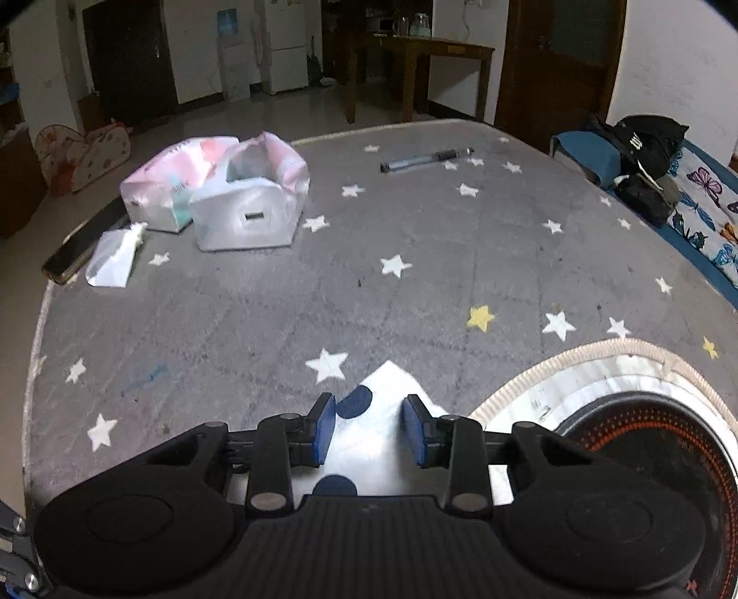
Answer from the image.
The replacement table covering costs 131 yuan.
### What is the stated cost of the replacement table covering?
131 yuan

### How far does the camera sit from the dark phone-like slab located at (79, 249) in meters? Digits only.
0.279

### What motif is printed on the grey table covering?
The grey covering is printed with scattered stars, most of them white and a few yellow.

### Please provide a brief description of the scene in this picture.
A black gripper is positioned over a white cloth with dark dots on a covered table, with soft packs and a pen farther back and a room with furniture in the background.

### Out of the pen located at (425, 159) and point (254, 418), which is closer in?
point (254, 418)

### distance from camera to the dotted garment located at (383, 415) in meters? Digits only.
0.156

### Estimate depth: the point located at (245, 221). (Unit: meters) Digits only.
0.253

